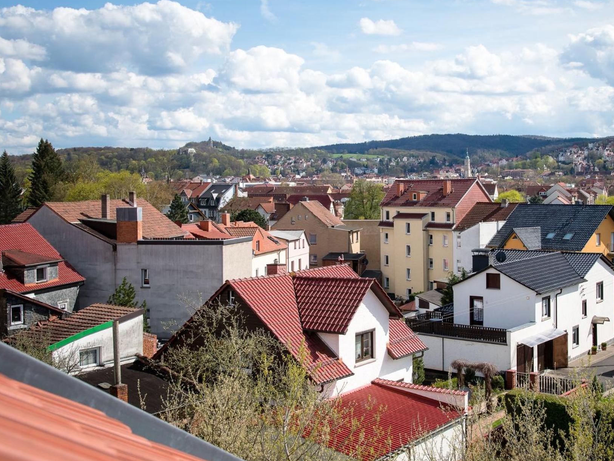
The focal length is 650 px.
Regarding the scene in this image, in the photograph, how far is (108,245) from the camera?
35.0 m

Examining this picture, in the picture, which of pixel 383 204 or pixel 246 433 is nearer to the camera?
pixel 246 433

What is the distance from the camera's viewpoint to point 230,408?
10.7m

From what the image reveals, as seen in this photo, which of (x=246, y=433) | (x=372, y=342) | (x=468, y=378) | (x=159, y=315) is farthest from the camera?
(x=159, y=315)

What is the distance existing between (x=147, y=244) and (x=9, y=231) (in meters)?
8.71

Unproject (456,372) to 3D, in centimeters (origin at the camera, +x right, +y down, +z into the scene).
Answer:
(662, 627, 2890)

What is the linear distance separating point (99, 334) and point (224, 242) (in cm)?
1214

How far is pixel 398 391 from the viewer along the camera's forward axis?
63.8 ft

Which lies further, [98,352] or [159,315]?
[159,315]

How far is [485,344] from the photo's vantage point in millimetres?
29626

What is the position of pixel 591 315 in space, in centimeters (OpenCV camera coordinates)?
(1520, 454, 3501)

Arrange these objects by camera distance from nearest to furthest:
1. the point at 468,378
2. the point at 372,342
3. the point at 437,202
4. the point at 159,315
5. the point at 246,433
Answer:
the point at 246,433, the point at 372,342, the point at 468,378, the point at 159,315, the point at 437,202

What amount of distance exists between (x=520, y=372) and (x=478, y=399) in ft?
63.4

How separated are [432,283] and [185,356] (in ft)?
134

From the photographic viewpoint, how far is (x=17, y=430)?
1682 mm

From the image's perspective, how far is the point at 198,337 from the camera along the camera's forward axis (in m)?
19.4

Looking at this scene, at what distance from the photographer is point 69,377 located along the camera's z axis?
2836mm

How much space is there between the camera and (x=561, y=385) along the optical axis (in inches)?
970

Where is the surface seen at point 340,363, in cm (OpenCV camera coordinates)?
(99, 390, 1905)

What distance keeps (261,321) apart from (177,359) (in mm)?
2740

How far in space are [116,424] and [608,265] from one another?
3898 centimetres

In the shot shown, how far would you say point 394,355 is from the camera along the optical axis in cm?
2119

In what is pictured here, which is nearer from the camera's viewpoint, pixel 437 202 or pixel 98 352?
pixel 98 352
